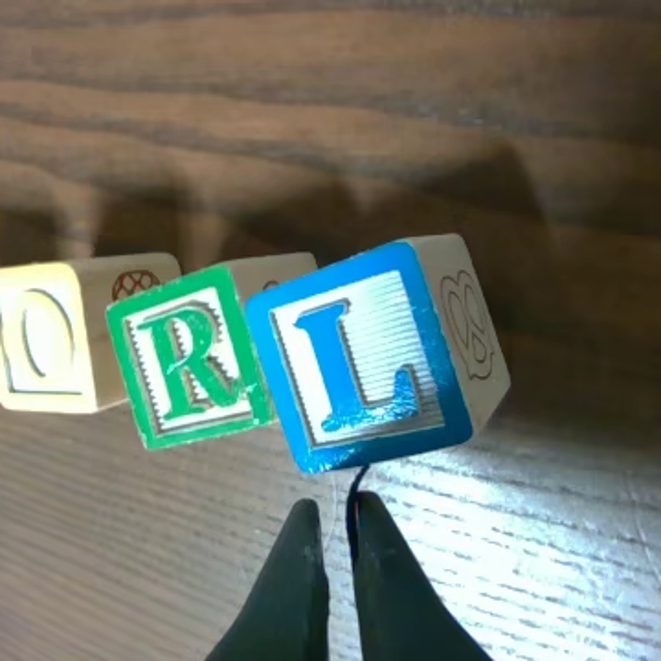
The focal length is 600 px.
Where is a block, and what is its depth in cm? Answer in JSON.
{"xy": [384, 368], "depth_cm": 8.5}
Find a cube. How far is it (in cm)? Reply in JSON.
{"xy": [44, 300], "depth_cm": 11.6}
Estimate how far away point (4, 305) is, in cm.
12.2
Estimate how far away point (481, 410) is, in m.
0.086
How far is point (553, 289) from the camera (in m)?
0.102
